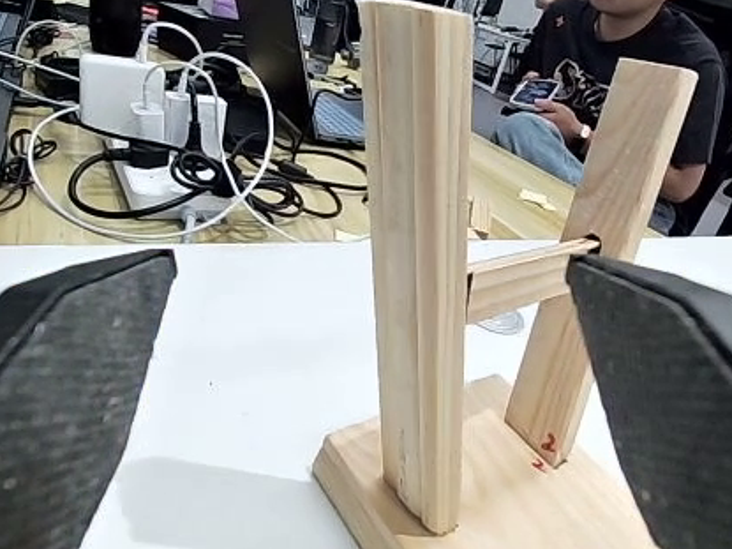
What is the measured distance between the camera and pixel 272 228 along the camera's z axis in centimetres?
52.7

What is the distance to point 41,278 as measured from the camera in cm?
7.2

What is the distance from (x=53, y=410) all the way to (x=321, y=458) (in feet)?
0.737

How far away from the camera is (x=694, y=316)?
2.54 inches

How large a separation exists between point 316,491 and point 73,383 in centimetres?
22.6

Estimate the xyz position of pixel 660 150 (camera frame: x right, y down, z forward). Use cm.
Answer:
(11.8, -4.9, 21.0)

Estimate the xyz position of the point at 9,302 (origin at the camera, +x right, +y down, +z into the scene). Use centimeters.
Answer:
(-4.4, 0.3, 6.6)

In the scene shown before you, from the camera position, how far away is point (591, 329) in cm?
9.0

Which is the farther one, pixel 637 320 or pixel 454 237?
pixel 454 237

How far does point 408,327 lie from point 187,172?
37.7 centimetres

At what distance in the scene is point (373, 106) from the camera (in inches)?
6.40

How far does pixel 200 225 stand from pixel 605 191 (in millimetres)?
360

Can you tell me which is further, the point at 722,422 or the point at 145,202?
the point at 145,202

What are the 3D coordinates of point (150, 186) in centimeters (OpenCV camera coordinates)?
(-19.3, -8.0, 48.1)

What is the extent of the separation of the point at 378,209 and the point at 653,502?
12.4cm

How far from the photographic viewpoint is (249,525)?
0.823 ft

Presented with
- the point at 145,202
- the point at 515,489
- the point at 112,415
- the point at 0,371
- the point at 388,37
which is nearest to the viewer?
the point at 0,371

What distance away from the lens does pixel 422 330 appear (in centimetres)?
18.7

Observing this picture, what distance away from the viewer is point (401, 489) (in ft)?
0.781

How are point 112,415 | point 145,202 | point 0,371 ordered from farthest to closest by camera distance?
point 145,202, point 112,415, point 0,371

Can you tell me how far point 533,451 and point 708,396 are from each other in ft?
0.807

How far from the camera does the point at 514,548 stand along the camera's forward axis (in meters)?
0.233

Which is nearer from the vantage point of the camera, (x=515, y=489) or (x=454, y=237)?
(x=454, y=237)
